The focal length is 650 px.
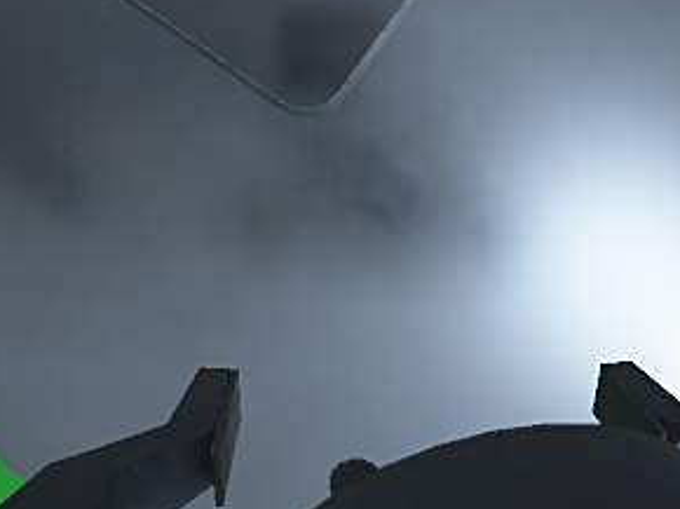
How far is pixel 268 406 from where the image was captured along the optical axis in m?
0.170

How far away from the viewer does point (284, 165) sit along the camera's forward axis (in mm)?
151

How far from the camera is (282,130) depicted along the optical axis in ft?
0.487

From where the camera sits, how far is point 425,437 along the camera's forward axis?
17.4cm

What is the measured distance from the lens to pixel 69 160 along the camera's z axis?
150 mm

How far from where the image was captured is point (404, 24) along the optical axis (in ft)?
0.464

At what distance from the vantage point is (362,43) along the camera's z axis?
0.135m

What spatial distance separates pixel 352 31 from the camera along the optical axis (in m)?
0.134

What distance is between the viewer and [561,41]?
143 millimetres
